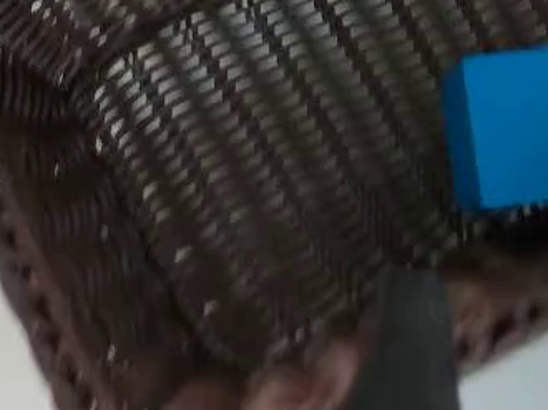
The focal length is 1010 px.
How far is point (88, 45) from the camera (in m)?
0.415
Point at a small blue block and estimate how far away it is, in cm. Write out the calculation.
Location: (537, 118)
Endpoints: (528, 50), (547, 203)
Span in the image = sqrt((547 - 528)^2 + (203 - 50)^2) = 154 px
Actual span: about 5.5 cm
Distance from the camera = focal length * actual span / span in the image = 1010 * 5.5 / 154 = 36.1 cm
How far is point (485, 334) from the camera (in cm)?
28.7
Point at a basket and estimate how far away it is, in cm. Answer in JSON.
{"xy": [178, 78], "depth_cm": 42.3}
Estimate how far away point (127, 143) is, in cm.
41.3
